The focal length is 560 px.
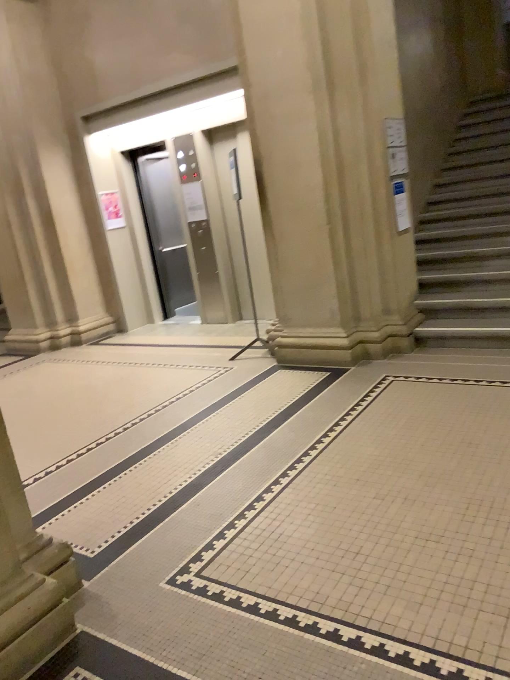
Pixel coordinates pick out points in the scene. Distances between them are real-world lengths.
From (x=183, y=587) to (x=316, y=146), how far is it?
3.23 m

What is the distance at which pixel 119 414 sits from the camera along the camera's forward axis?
13.8 ft

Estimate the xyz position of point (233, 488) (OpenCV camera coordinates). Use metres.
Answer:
(-0.10, 0.79, 2.87)

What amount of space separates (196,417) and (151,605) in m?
1.87

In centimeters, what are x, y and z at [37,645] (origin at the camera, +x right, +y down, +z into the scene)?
(-74, 107, 192)

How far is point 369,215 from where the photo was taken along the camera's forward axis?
4.47 m

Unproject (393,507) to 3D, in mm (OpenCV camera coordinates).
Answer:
(612, 768, 2479)

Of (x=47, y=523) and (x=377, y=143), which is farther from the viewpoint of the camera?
(x=377, y=143)

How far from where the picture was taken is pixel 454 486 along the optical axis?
2.56 meters

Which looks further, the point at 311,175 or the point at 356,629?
the point at 311,175

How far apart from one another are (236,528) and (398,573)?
753 millimetres

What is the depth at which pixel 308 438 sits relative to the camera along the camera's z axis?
10.8 feet

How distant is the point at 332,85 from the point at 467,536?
3.34 meters

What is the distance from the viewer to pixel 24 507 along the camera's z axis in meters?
2.05

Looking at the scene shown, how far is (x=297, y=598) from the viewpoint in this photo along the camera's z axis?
2027 millimetres

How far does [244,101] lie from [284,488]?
3.29m

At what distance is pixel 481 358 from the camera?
4109mm

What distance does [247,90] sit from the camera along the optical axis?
454 centimetres

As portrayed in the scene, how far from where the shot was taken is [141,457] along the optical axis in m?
3.42

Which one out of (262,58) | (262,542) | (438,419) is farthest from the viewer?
(262,58)

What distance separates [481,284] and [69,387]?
12.2ft

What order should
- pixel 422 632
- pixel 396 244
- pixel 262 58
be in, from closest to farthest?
pixel 422 632 → pixel 262 58 → pixel 396 244

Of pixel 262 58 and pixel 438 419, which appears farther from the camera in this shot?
pixel 262 58
